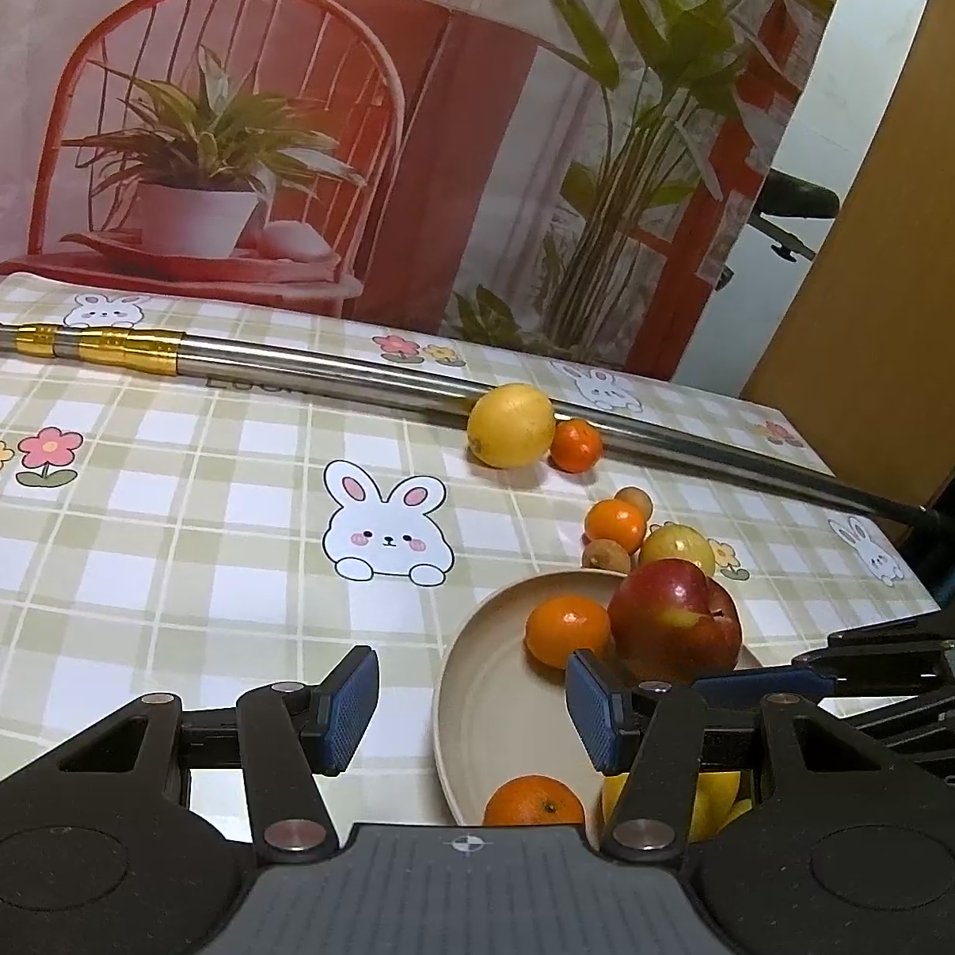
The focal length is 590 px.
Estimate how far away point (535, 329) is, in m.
0.732
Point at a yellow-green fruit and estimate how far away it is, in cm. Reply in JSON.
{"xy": [676, 539], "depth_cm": 31.2}
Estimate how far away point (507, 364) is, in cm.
50.1
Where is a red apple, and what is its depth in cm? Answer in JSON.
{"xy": [676, 622], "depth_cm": 22.4}
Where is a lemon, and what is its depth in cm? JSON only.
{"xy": [513, 418], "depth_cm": 34.7}
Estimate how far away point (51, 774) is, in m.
0.061
